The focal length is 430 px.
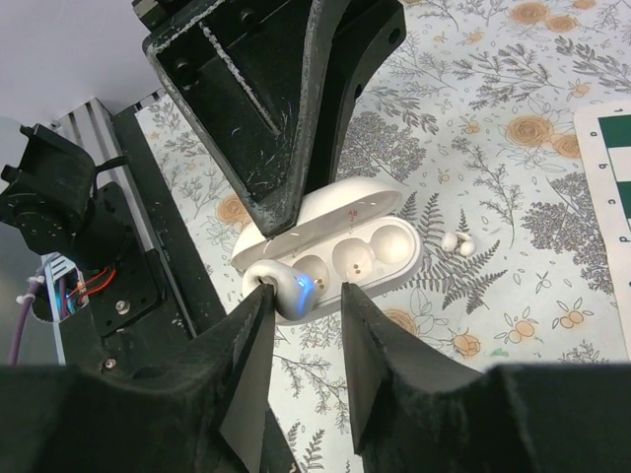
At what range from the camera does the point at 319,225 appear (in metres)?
0.147

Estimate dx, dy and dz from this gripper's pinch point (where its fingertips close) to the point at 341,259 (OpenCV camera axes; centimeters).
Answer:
(1.3, -1.1, 0.9)

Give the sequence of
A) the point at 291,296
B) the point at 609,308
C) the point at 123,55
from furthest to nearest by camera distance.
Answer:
1. the point at 123,55
2. the point at 609,308
3. the point at 291,296

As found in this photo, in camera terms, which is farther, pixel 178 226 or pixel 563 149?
pixel 178 226

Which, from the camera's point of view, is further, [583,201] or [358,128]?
[358,128]

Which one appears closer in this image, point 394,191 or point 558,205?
point 394,191

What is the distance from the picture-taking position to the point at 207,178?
49.1 cm

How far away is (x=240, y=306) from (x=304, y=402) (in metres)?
0.243

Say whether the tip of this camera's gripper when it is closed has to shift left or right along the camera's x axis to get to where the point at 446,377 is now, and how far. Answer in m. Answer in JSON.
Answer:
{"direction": "right", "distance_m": 0.024}

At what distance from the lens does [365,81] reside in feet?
0.649

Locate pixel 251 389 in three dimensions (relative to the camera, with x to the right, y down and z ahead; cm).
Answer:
(-1.4, 3.3, 9.0)

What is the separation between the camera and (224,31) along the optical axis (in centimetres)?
15.7

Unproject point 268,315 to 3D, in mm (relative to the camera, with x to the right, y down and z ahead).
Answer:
(-14, 23, 123)

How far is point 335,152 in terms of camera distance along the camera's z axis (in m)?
0.174

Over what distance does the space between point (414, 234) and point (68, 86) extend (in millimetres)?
657

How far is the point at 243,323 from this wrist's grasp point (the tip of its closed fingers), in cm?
4.9

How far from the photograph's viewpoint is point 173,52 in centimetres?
15.4

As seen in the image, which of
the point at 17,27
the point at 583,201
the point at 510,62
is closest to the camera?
the point at 583,201

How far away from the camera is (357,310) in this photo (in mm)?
115

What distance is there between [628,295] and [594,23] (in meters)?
0.317

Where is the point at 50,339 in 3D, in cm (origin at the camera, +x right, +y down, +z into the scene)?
(-27.1, 10.5, 42.7)

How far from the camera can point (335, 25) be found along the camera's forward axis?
0.510ft

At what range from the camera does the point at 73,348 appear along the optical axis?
411mm

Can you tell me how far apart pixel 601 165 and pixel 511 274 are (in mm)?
133

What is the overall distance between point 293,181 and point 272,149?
0.048 ft

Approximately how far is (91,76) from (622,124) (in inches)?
26.44

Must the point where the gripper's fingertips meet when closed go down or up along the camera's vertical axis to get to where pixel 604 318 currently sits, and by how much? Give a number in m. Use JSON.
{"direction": "down", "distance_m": 0.039}
